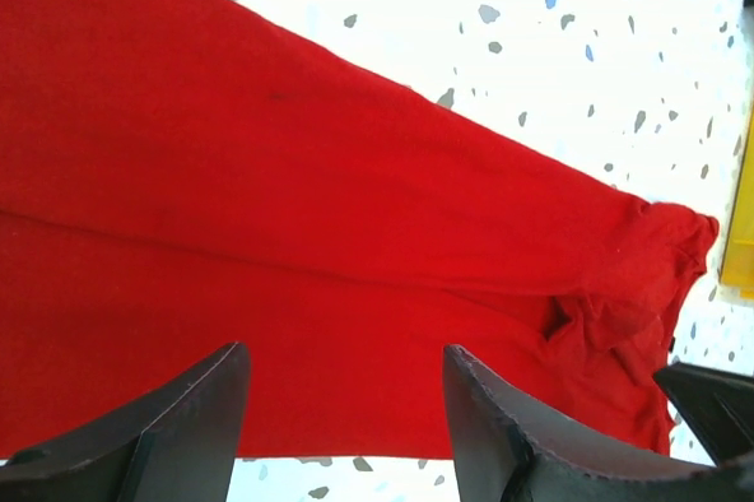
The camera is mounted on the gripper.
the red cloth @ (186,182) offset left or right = Left: 7 cm
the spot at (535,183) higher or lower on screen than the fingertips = Higher
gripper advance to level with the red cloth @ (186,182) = 10 cm
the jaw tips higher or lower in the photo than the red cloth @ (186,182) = Lower
